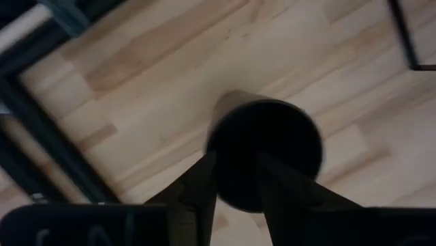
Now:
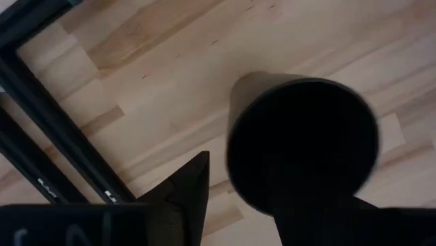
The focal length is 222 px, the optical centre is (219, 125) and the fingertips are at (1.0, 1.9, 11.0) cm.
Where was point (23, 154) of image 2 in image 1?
[20, 170]
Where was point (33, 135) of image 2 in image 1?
[29, 152]
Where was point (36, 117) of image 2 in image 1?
[34, 136]
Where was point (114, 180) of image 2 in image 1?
[108, 192]
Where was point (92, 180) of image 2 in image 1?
[84, 193]
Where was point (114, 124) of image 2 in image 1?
[107, 140]
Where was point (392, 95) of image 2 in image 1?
[352, 108]
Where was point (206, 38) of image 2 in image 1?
[190, 63]
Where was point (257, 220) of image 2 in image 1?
[241, 226]
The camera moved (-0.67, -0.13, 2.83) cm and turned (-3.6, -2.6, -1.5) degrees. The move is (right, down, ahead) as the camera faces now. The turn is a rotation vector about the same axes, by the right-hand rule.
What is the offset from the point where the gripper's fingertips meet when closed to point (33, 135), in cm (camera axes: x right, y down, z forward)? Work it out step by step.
In image 1: (29, 152)
Lens distortion: small, but the parallax is too slight for a reliable depth
Depth ≈ 24.2 cm
Right of the camera ≈ -20.7 cm
Down from the camera ≈ 1.1 cm
Offset = (right, down, depth) − fingertips = (-20.7, 1.1, 24.2) − (1.0, 1.9, 11.0) = (-21.7, -0.8, 13.2) cm
Between the fingers? no
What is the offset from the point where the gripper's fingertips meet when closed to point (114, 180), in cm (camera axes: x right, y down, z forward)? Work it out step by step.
In image 1: (108, 192)
Lens distortion: small
With the camera's turn undone = (108, 192) rotated by (3.6, 2.6, 1.5) degrees = (121, 173)
Parallax in x = 121 − 114 = 7 px, too small to triangulate
Depth ≈ 25.2 cm
Right of the camera = (x − centre x) × depth ÷ focal length = (114 − 219) × 25.2 ÷ 222 = -11.9 cm
Down from the camera = (y − centre y) × depth ÷ focal length = (180 − 125) × 25.2 ÷ 222 = 6.2 cm
Offset = (right, down, depth) − fingertips = (-11.9, 6.2, 25.2) − (1.0, 1.9, 11.0) = (-12.9, 4.3, 14.2) cm
Between the fingers? no
